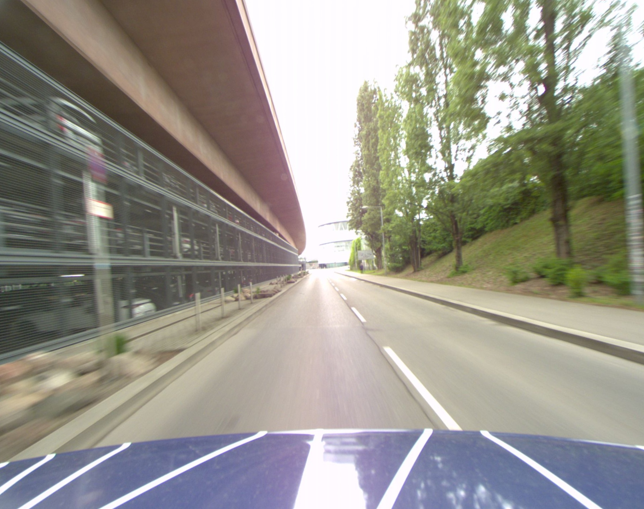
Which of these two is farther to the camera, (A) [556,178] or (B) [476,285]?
(B) [476,285]

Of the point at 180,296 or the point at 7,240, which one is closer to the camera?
the point at 7,240

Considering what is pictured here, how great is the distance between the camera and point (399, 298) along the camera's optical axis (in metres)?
15.2

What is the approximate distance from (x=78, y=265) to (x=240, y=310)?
522 centimetres

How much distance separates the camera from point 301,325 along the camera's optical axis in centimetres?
933

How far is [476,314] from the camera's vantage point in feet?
29.8

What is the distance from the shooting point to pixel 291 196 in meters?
39.3

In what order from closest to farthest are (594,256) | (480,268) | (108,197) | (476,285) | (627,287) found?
(108,197)
(627,287)
(594,256)
(476,285)
(480,268)

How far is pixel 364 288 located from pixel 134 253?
14.7 m

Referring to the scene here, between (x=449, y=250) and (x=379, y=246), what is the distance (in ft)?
65.2

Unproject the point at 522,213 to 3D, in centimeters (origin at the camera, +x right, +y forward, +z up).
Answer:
(1511, 2441, 301)

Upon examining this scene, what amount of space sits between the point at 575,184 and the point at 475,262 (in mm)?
11711

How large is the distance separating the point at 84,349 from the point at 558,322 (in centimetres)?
1084

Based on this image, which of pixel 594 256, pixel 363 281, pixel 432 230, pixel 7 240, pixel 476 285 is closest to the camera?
pixel 7 240

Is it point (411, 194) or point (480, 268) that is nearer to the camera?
point (480, 268)

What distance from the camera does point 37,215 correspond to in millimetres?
6781

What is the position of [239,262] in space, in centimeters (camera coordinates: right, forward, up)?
(-564, 2185, -57)

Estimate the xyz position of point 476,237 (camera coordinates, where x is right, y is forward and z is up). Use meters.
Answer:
(14.33, 30.00, 1.55)

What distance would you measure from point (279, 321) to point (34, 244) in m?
6.21

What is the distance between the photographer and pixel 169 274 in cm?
1185

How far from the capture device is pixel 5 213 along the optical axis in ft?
19.2

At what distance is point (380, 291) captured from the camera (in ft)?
62.9

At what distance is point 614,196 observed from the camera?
56.4 feet
